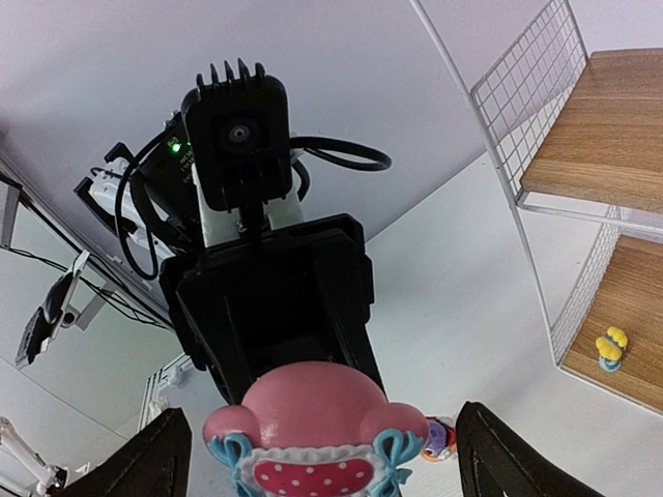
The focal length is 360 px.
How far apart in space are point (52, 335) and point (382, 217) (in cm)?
65.0

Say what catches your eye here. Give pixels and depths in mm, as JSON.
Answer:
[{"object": "lowest board", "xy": [623, 300], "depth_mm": 293}]

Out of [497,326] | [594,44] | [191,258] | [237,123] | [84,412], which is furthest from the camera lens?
[84,412]

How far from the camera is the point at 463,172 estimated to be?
0.651 m

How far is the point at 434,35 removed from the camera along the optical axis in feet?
0.461

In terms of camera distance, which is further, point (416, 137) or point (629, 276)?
point (416, 137)

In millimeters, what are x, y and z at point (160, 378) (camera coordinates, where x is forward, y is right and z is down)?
(833, -434, 342)

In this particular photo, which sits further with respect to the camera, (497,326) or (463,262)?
(463,262)

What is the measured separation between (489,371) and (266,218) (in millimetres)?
332

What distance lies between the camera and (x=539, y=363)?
1.092 ft

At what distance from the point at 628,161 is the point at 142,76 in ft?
2.066

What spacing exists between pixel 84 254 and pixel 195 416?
38.3cm

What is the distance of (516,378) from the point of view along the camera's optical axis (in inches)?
13.40

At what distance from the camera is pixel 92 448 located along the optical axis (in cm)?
146.0

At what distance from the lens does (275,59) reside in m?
0.524

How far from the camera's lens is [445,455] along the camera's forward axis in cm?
29.4

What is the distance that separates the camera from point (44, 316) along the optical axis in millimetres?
485

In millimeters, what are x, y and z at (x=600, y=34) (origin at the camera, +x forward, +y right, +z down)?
(455, 532, -414)
